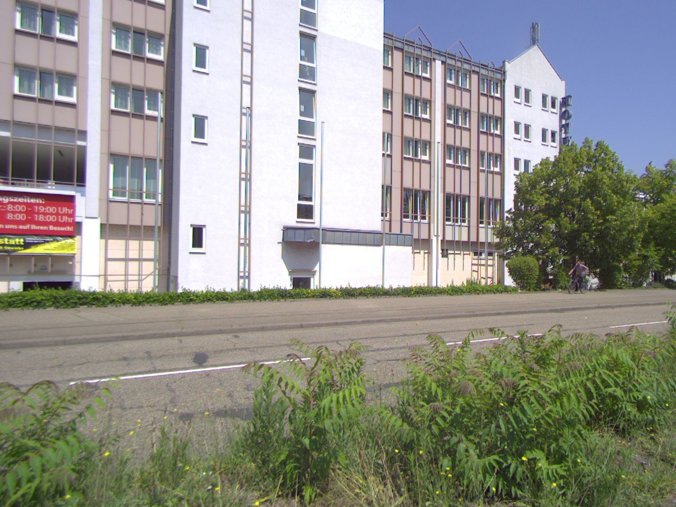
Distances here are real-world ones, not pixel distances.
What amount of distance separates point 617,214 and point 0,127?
104 feet

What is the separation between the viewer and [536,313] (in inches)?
549

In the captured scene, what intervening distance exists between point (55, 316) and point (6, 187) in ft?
42.5

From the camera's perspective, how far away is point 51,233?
20.7m

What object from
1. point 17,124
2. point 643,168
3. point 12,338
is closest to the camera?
point 12,338

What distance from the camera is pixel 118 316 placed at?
1092 centimetres

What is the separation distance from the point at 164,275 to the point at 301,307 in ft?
42.3

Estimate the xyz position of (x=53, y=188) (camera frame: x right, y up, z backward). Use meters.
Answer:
(-13.25, 2.91, -20.58)

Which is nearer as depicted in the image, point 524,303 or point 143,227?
point 524,303

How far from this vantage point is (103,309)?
1194 cm

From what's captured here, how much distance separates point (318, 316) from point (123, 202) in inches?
609

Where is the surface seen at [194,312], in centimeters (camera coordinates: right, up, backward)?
(-386, -153, -1174)

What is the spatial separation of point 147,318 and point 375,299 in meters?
8.07

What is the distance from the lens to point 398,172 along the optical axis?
2982 centimetres

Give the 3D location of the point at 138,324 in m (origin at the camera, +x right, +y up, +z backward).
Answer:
(-4.50, -1.54, -9.89)

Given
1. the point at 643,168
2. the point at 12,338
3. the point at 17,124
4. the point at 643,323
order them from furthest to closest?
1. the point at 643,168
2. the point at 17,124
3. the point at 643,323
4. the point at 12,338

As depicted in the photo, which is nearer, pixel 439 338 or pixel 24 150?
pixel 439 338

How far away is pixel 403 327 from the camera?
10756 millimetres

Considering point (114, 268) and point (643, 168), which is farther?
point (643, 168)

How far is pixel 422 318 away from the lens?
1258cm

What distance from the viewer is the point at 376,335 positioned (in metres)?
9.44

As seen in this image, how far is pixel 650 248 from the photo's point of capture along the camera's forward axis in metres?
30.3

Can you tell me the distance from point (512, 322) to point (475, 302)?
4.03m
